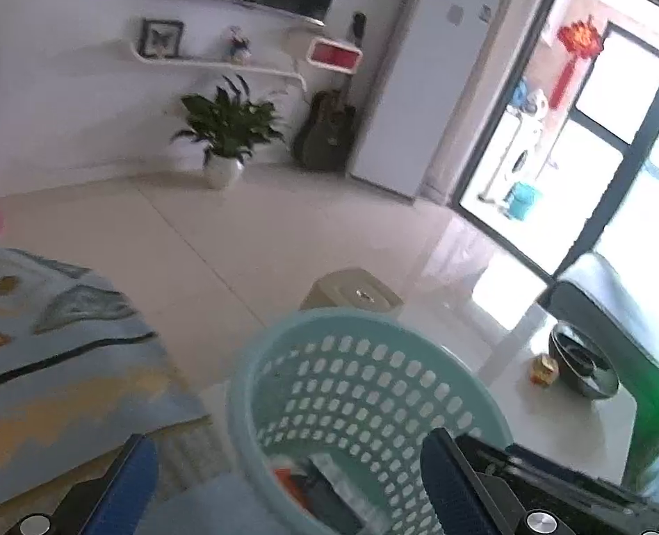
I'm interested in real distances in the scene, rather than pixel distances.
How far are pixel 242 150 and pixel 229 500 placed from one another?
1856 millimetres

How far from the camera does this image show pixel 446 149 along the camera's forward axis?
2741 millimetres

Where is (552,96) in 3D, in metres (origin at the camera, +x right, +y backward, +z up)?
(2.172, -3.542, 1.728)

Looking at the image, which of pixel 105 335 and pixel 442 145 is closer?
pixel 105 335

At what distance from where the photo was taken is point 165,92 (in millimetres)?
1687

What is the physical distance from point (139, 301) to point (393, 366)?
3.279 ft

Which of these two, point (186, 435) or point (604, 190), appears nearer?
point (186, 435)

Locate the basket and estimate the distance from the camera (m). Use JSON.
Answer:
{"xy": [361, 383], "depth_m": 0.464}

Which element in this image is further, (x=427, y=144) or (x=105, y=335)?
(x=427, y=144)

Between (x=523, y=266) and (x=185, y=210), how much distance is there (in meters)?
2.146

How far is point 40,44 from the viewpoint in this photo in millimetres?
1156

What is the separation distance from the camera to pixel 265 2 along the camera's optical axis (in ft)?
5.556

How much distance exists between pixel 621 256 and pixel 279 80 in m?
2.582

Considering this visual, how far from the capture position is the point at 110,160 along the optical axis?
1.683m

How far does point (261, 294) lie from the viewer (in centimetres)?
145.0

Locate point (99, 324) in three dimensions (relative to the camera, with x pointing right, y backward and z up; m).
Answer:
(-0.119, -0.198, -0.027)

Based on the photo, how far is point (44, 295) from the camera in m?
0.196

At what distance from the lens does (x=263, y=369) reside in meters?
0.357
